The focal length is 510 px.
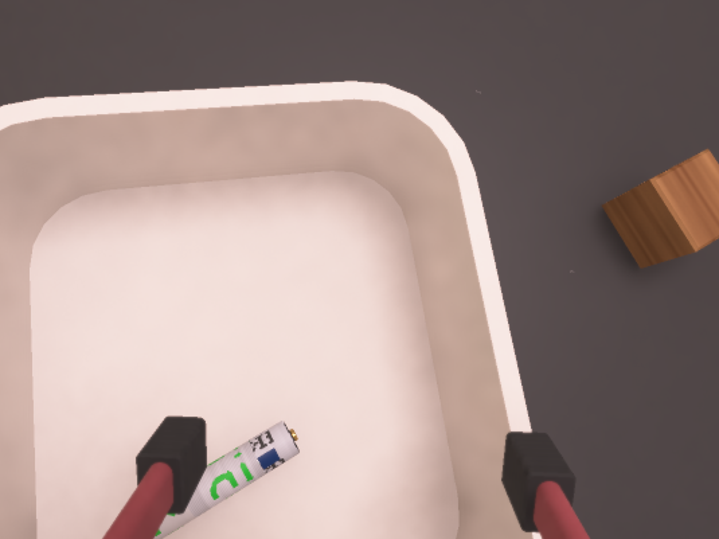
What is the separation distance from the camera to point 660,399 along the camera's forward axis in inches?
7.15

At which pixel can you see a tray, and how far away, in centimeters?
(217, 316), 15.8 centimeters

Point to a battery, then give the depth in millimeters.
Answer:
[235, 473], 140 millimeters

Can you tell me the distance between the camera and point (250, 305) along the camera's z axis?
160 mm

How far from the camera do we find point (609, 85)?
206mm

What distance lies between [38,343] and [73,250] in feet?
0.094

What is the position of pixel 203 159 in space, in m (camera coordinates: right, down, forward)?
(-0.046, -0.032, 0.149)

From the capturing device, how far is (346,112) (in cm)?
13.6

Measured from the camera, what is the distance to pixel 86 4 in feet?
0.573

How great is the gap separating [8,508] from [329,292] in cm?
10.0

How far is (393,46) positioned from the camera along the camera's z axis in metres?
0.193

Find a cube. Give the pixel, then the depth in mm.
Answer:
[678,211], 167 mm

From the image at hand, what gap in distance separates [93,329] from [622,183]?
0.630ft

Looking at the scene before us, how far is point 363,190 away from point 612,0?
141mm

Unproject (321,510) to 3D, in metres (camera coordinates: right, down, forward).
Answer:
(-0.011, 0.070, 0.152)

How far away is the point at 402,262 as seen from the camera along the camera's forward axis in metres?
0.172

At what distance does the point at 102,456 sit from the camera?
0.144 m
